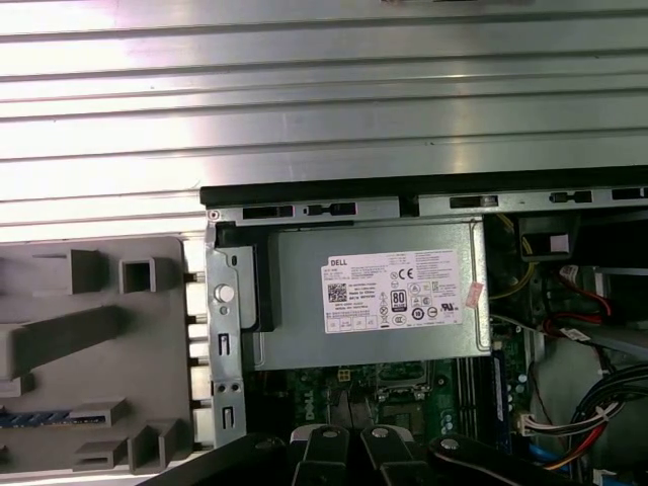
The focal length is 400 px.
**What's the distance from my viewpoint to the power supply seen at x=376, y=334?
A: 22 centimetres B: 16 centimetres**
A

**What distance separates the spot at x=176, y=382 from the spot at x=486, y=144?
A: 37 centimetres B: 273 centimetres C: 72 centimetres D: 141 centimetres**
A

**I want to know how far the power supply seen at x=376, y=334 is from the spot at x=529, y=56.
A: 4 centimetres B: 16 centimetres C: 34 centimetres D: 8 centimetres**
C

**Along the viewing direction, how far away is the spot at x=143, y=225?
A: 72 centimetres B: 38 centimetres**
B

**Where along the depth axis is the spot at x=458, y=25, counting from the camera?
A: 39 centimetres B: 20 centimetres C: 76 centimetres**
A

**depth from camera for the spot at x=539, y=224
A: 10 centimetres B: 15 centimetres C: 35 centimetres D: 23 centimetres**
D

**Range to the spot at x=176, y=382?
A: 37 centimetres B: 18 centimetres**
A

